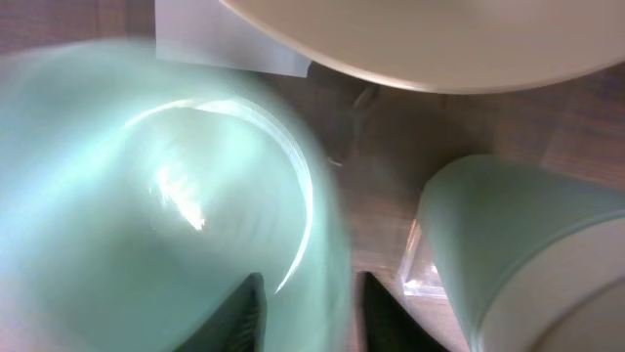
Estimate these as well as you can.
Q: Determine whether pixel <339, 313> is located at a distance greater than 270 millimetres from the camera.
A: no
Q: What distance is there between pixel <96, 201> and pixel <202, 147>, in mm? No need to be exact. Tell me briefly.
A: ~58 millimetres
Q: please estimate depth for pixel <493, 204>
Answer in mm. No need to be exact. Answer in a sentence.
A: I'd estimate 118 millimetres.
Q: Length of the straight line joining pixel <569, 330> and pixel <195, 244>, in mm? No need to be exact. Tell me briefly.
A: About 152 millimetres, straight-line.
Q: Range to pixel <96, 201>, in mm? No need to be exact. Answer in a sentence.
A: I'd say 151 millimetres.
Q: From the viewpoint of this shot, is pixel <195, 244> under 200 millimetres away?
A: yes
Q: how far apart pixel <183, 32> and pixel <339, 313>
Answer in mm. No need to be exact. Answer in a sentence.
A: It comes to 183 millimetres.
